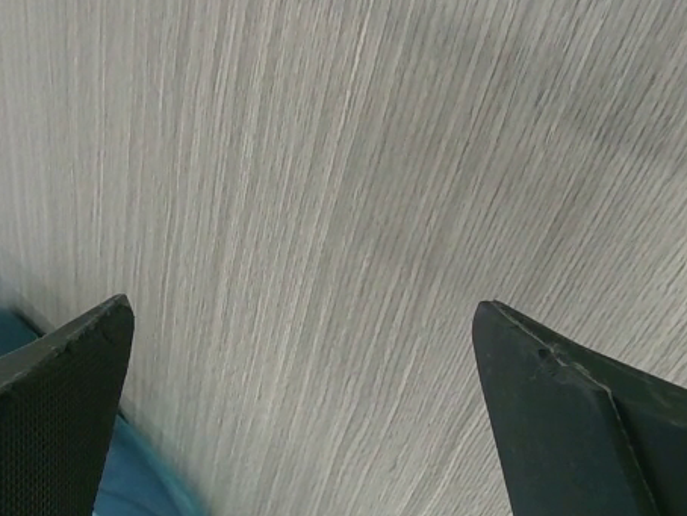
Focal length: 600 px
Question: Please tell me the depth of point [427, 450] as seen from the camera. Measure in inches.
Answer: 11.5 in

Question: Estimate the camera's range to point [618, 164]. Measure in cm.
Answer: 19.4 cm

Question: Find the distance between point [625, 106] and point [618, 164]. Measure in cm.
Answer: 1.9 cm

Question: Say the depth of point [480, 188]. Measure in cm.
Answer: 22.5 cm

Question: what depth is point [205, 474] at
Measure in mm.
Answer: 431 mm

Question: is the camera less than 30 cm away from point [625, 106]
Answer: yes

